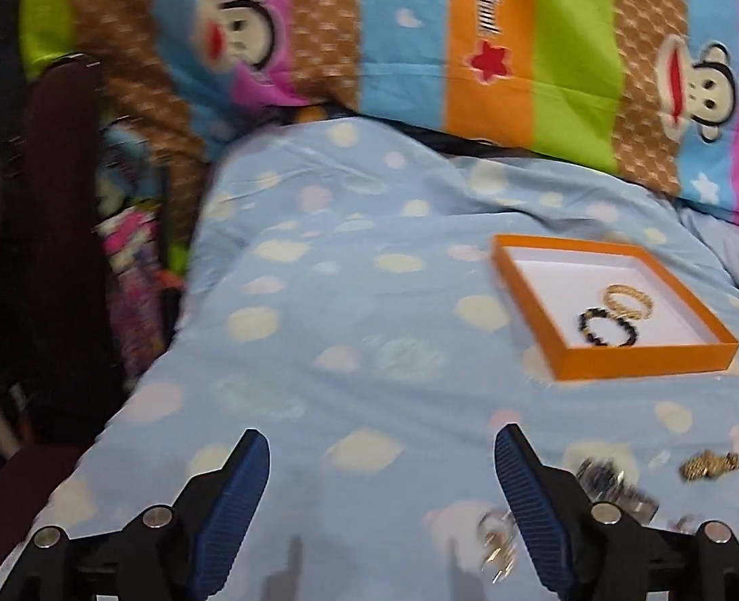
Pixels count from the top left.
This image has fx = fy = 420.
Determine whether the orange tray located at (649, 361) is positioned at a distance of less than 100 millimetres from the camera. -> no
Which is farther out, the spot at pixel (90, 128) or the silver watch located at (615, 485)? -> the spot at pixel (90, 128)
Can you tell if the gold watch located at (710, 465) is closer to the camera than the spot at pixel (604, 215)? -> yes
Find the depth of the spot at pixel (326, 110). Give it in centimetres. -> 61.5 centimetres
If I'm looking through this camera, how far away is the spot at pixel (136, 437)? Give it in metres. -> 0.233 metres
